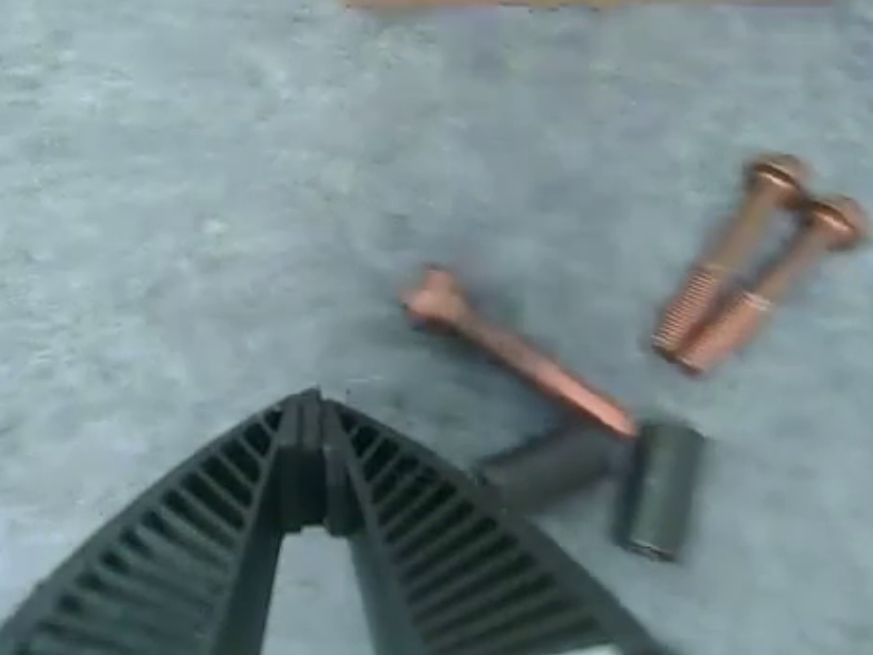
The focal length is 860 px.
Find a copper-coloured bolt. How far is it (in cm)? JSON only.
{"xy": [776, 178], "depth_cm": 26.2}
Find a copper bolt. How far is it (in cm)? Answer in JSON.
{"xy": [835, 225], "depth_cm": 26.0}
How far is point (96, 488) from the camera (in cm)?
22.3
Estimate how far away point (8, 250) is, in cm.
23.8
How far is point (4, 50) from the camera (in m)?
0.255
